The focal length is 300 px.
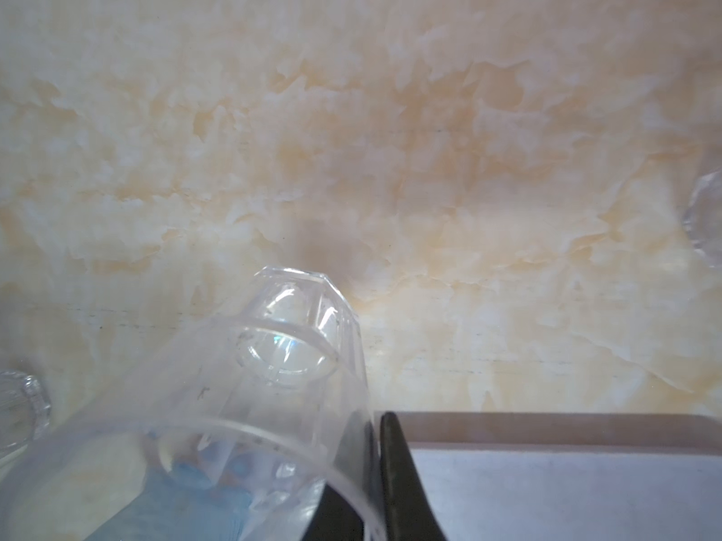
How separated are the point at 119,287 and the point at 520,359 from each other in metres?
0.282

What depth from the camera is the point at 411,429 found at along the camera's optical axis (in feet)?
0.648

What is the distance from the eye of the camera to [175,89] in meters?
0.218

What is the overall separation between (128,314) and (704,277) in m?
0.372

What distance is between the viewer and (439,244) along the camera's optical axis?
0.191 metres

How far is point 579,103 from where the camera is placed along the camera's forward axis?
0.570 feet

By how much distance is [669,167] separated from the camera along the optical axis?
0.547ft

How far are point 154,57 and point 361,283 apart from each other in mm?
215

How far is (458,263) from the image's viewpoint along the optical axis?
189mm

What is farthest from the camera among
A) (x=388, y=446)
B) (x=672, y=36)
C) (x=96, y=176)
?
(x=96, y=176)

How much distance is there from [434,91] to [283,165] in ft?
0.358

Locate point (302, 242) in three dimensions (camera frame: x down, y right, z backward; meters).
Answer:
(-0.018, -0.039, -0.206)

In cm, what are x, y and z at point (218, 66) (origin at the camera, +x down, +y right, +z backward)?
(-13.5, -10.0, -21.2)

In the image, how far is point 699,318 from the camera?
16.7 cm

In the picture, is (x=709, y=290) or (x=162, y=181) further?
(x=162, y=181)

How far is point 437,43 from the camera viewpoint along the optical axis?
0.611ft

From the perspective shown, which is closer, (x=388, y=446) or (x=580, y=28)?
(x=388, y=446)
